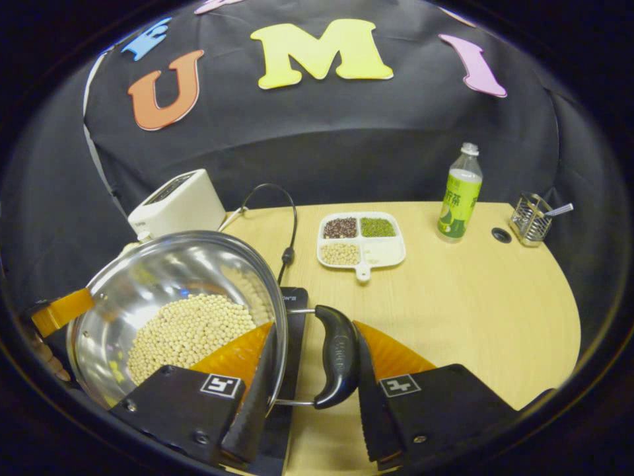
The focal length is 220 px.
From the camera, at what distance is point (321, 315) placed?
5.23 inches

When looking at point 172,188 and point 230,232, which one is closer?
point 172,188

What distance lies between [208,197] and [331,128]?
0.369 m

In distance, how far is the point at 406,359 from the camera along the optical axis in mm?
82

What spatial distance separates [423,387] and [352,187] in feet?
1.961

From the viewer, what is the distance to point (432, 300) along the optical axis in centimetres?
27.8

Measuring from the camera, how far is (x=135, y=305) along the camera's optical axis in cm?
19.1

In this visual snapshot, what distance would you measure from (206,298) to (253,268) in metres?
0.098

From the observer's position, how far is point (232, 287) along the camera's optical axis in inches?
8.38

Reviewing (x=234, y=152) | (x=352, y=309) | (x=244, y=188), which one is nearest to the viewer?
(x=352, y=309)

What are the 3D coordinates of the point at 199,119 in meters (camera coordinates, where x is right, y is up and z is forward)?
(-0.329, 0.387, 0.446)

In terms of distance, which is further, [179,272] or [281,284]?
[281,284]

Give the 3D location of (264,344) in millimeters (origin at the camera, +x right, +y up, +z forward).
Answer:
(-29, -67, 102)

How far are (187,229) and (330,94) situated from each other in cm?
49.9

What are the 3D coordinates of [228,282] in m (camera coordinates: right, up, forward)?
(-0.097, -0.055, 0.214)

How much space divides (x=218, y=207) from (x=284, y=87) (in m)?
0.404

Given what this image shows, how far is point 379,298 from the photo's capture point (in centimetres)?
30.0

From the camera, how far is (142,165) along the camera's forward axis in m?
0.486

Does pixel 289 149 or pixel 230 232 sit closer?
pixel 230 232

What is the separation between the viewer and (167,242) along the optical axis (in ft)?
0.700

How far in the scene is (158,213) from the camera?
0.280 meters

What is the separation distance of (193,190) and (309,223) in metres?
0.268

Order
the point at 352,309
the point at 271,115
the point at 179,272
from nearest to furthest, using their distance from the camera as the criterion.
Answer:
the point at 179,272
the point at 352,309
the point at 271,115
